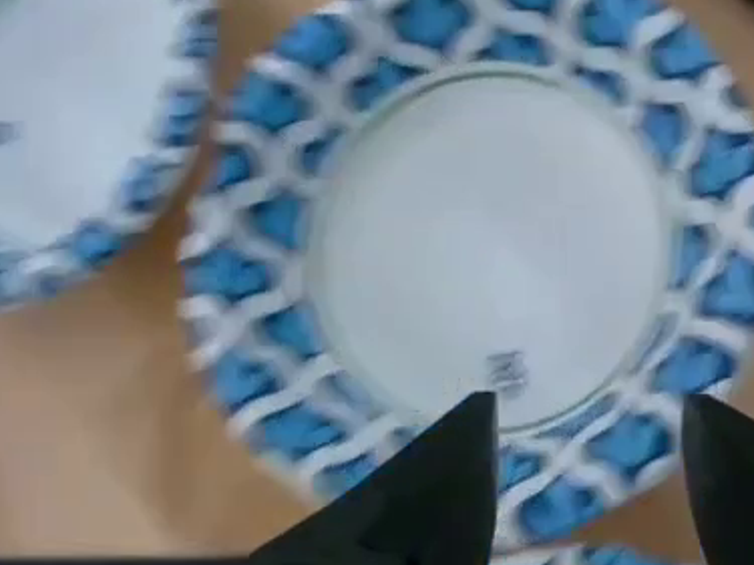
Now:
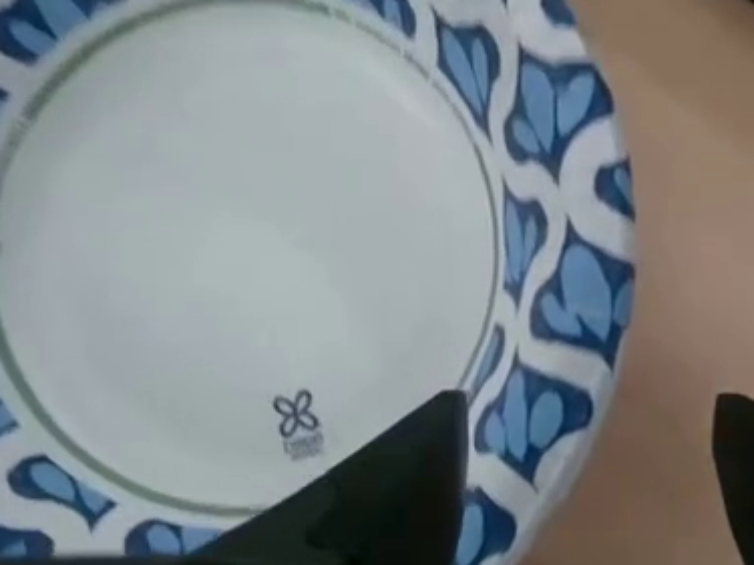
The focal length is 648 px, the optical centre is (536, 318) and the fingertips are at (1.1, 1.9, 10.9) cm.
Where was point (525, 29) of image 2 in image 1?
[711, 109]
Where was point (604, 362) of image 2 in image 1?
[748, 336]
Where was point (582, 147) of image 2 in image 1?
[743, 190]
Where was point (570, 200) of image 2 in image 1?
[729, 225]
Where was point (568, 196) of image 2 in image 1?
[727, 222]
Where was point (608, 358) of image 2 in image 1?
[751, 334]
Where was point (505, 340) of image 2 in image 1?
[671, 321]
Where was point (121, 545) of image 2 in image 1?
[383, 439]
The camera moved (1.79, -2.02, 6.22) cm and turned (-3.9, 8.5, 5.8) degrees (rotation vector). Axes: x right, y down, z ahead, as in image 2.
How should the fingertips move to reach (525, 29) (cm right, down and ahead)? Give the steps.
Match in image 1: (711, 109)
Lens distortion: small
Corrected for the turn = (711, 109) rotated by (3.9, -8.5, -5.8) degrees = (590, 53)
Parallax in x = 590 - 525 = 65 px
Pixels from centre = 590 - 536 = 54 px
Depth = (focal length · move right - pixels from centre · move ahead) / parallax = (648 · 1.79 - 54 · 6.22) / 65 = (1159.92 - 335.88) / 65 = 824.04 / 65 = 12.7 cm
Right of the camera = (x - centre x) · depth / focal length = (525 - 536) · 12.7 / 648 = -0.2 cm
Down from the camera = (y - centre y) · depth / focal length = (29 - 318) · 12.7 / 648 = -5.7 cm
From the fingertips = (right, down, depth) - fingertips = (-0.2, -5.7, 12.7) - (1.1, 1.9, 10.9) = (-1.3, -7.6, 1.8) cm
Is that point where the fingertips would close? no
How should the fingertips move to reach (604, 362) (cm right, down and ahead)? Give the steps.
Match in image 1: (748, 336)
Lens distortion: small
Corrected for the turn = (748, 336) rotated by (3.9, -8.5, -5.8) degrees = (645, 276)
Parallax in y = 276 - 362 = -86 px
Pixels from centre = 276 - 318 = -42 px
Depth = (focal length · move down - pixels from centre · move ahead) / parallax = (648 · (-2.02) - (-42) · 6.22) / (-86) = (-1308.96 - (-261.24)) / (-86) = -1047.72 / (-86) = 12.2 cm
Right of the camera = (x - centre x) · depth / focal length = (604 - 536) · 12.2 / 648 = 1.3 cm
Down from the camera = (y - centre y) · depth / focal length = (362 - 318) · 12.2 / 648 = 0.8 cm
From the fingertips = (right, down, depth) - fingertips = (1.3, 0.8, 12.2) - (1.1, 1.9, 10.9) = (0.2, -1.1, 1.3) cm
Is that point where the fingertips would close? no
